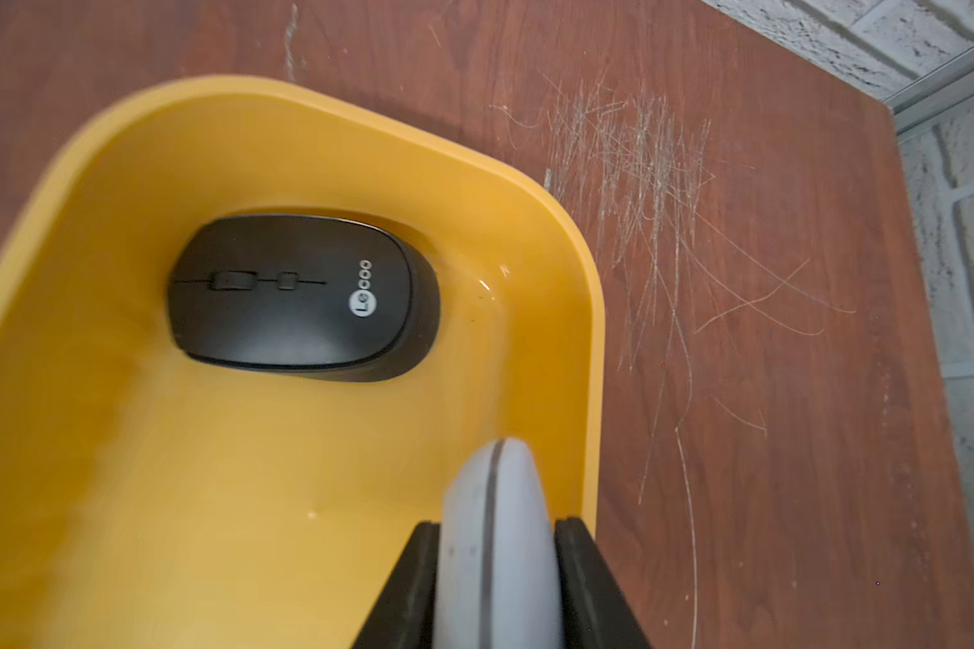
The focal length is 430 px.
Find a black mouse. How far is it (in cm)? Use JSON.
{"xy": [301, 298], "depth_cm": 15.4}
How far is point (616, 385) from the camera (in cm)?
23.0
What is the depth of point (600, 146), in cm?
27.0
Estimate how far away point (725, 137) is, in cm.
32.0
